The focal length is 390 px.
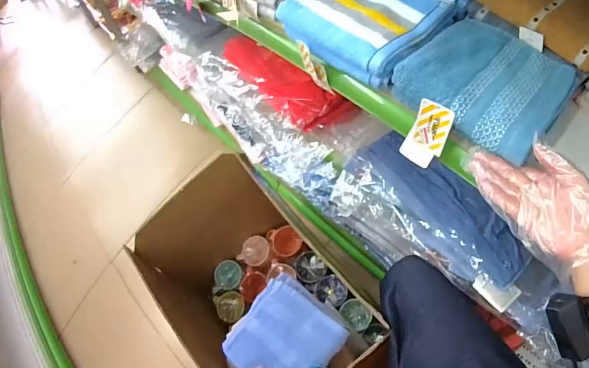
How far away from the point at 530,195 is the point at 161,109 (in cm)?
158.2

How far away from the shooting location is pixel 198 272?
1098 mm

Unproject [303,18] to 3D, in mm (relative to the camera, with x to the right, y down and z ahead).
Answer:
(-1, -219, 489)

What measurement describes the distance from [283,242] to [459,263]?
0.59m

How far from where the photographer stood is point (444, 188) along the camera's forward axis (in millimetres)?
637

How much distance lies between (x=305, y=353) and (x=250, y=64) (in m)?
0.64

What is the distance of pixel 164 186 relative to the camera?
5.024ft

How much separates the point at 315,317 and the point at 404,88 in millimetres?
423

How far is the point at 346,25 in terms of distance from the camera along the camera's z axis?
45.6cm

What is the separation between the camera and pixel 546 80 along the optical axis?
38.0 cm

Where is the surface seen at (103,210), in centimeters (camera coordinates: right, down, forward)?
(-79.6, 7.7, 146.1)

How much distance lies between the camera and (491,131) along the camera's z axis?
0.36 m

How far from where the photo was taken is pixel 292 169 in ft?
2.66

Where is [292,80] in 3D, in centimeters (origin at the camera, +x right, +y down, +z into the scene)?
(-1.2, -22.2, 83.0)

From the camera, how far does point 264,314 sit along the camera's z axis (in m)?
0.68

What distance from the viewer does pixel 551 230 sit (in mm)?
301
